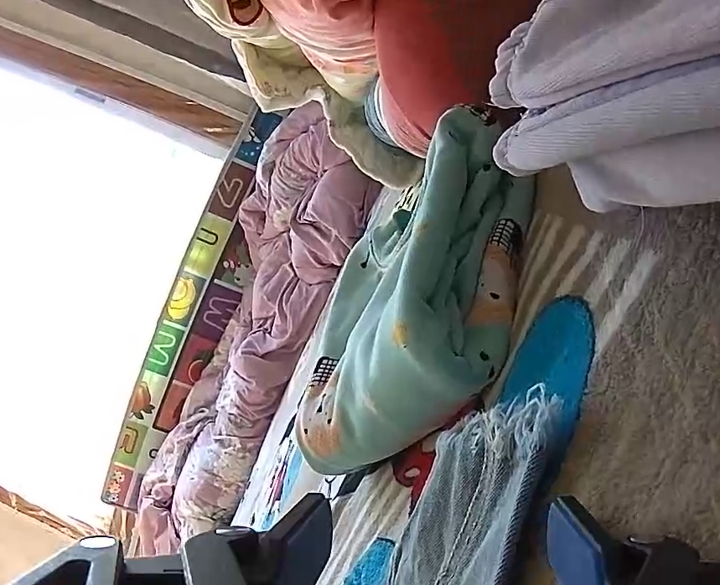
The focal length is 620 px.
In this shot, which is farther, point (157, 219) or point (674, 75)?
point (157, 219)

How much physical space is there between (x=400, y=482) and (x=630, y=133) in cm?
21.3

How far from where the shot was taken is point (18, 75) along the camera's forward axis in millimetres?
1769

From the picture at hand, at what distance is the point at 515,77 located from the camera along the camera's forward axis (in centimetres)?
17.4

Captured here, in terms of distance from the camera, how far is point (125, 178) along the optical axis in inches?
73.15

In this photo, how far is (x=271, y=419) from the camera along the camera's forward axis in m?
1.45

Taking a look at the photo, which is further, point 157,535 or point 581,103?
point 157,535

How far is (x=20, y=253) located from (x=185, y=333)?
0.68 m

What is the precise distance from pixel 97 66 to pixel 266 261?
33.47 inches

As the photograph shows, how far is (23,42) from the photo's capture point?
1683 mm

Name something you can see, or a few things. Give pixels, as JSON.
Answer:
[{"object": "frayed hem", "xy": [515, 420]}, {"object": "jeans", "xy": [464, 548]}]

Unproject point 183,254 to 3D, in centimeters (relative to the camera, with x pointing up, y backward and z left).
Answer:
(12.6, -190.3, 55.1)

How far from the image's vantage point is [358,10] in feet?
1.28

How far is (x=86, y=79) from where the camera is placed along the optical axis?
1716mm

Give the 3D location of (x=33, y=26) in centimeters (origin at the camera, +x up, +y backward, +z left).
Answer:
(84.9, -164.2, 103.8)

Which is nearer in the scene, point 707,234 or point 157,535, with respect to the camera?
point 707,234

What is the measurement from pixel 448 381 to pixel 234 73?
1630 mm

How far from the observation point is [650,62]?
106mm
